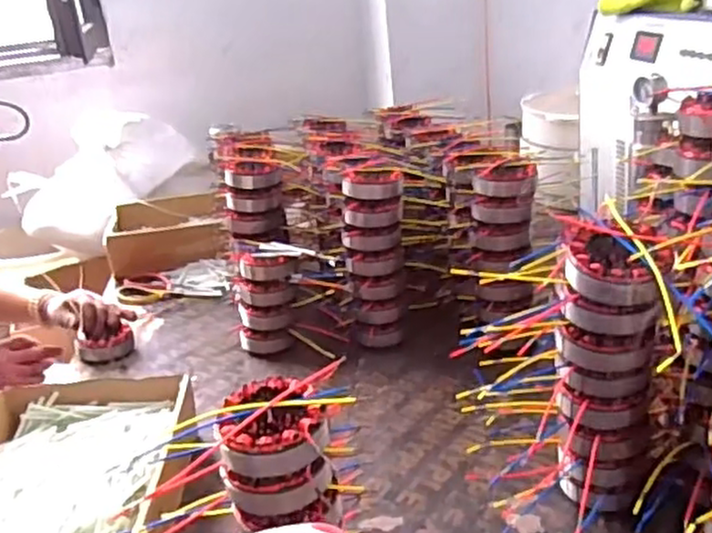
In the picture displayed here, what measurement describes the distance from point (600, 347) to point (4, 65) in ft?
6.04

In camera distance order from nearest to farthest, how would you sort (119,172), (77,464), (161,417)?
(77,464), (161,417), (119,172)

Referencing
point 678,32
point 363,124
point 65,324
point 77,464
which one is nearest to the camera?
point 77,464

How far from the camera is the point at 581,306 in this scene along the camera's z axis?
0.62m

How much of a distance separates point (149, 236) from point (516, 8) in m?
0.97

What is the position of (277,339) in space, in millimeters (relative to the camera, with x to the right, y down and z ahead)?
(-120, 110, 1090)

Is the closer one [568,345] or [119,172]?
[568,345]

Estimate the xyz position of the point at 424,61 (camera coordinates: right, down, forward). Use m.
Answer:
(0.162, -0.481, 1.688)

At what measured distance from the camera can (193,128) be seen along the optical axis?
2156 millimetres

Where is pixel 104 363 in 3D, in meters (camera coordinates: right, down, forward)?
(-0.380, 0.147, 1.087)

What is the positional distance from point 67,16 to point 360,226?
921 millimetres

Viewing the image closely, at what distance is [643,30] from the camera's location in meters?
1.06

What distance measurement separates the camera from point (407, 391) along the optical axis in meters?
0.97

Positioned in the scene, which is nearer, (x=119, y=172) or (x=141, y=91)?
(x=119, y=172)

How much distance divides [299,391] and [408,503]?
10.82 inches

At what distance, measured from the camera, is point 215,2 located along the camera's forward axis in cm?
201.3

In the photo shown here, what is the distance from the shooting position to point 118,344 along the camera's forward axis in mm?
1103

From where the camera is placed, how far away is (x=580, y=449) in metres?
0.69

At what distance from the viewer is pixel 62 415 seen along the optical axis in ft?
2.91

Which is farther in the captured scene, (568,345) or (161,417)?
(161,417)

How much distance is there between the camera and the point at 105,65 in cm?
200.1

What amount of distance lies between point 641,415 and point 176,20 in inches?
68.93

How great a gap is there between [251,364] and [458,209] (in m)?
0.39
